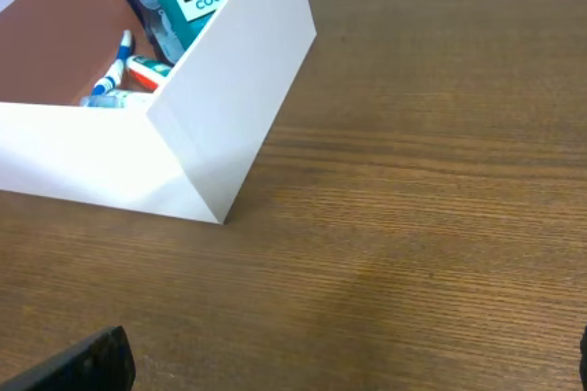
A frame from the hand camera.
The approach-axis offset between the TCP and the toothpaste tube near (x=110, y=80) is 26.2 centimetres.
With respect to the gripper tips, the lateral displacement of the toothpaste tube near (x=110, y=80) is 17.8 centimetres left.
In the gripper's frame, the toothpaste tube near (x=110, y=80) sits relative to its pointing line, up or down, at 0.7 centimetres up.
